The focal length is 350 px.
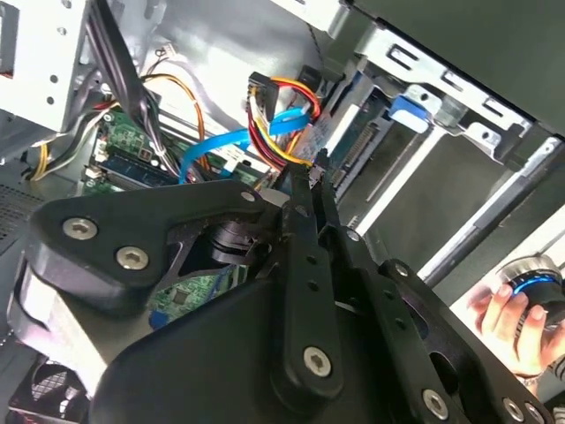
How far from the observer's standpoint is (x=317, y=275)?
86mm

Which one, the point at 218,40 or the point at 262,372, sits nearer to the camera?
the point at 262,372

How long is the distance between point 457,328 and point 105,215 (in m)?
0.098

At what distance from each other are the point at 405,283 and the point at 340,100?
0.117 m

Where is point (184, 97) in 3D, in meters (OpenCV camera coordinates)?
(-0.082, -0.096, 0.298)

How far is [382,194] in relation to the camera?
0.180 metres

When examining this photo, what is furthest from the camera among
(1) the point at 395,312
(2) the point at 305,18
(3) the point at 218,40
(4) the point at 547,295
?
(4) the point at 547,295

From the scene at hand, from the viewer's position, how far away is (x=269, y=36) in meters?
0.280

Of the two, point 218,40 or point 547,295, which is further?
point 547,295

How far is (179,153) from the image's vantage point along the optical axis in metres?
0.259

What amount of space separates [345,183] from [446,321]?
3.59 inches

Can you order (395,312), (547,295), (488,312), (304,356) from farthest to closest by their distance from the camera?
(488,312), (547,295), (395,312), (304,356)

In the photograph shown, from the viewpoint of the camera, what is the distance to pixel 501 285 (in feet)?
1.301

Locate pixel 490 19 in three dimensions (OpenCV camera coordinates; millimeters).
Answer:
(74, -67, 122)

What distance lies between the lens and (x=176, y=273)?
0.095m

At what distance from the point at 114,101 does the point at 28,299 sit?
9.42 inches

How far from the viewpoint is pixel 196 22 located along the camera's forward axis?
0.274 m

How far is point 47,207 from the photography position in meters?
0.070

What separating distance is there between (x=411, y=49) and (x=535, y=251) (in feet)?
1.232

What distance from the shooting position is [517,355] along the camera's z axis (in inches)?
15.32

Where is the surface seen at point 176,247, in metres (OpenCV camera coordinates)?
(-0.028, 0.010, 0.094)

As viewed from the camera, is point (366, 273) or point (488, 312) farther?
point (488, 312)

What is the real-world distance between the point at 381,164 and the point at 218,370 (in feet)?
0.451
